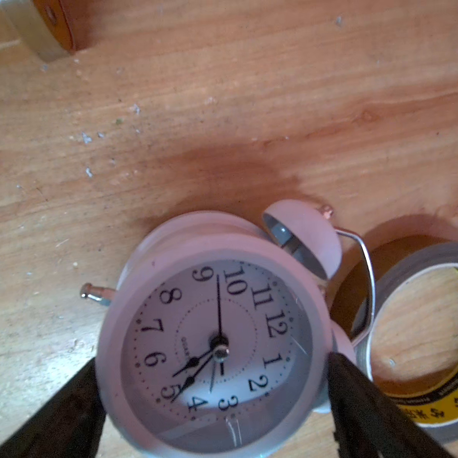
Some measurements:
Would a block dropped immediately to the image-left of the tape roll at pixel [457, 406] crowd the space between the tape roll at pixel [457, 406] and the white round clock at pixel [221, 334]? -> Yes.
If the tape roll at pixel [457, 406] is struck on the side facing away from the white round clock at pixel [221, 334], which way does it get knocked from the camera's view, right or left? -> Left.
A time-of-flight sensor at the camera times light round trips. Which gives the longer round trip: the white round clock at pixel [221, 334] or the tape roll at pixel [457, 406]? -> The tape roll.
